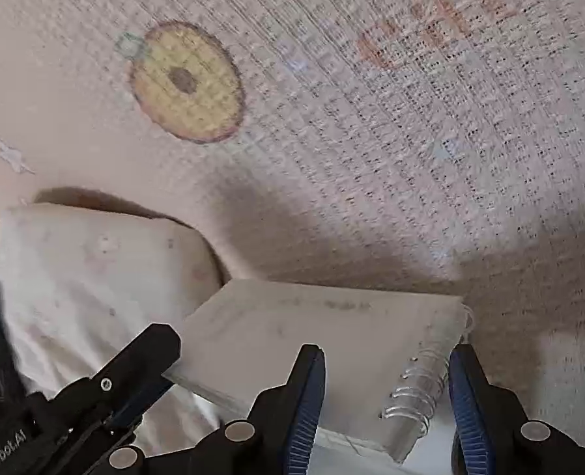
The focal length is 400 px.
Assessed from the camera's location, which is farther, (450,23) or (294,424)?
(450,23)

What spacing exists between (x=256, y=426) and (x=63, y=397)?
13.6 centimetres

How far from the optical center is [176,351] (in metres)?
0.185

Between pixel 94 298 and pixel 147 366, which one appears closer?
pixel 147 366

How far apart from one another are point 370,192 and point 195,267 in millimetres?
169

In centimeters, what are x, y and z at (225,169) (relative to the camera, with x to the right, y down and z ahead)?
(-3.6, -3.5, 20.7)

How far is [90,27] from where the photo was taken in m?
0.169

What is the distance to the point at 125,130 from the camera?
22.4 cm

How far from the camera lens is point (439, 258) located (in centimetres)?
16.0

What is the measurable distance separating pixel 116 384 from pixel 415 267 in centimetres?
15.0

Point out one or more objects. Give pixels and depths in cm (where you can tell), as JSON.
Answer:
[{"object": "cream cushion", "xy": [88, 280], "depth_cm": 29.0}, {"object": "spiral notebook", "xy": [329, 351]}]

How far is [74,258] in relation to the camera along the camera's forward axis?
11.61 inches

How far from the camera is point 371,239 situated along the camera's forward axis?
0.178 metres

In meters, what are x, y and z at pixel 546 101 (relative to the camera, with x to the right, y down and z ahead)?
(0.078, -0.045, 0.103)

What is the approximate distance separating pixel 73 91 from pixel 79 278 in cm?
14.6

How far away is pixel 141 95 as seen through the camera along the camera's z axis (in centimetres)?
19.5

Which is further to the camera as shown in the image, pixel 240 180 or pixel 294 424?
pixel 240 180

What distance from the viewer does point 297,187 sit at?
0.621ft
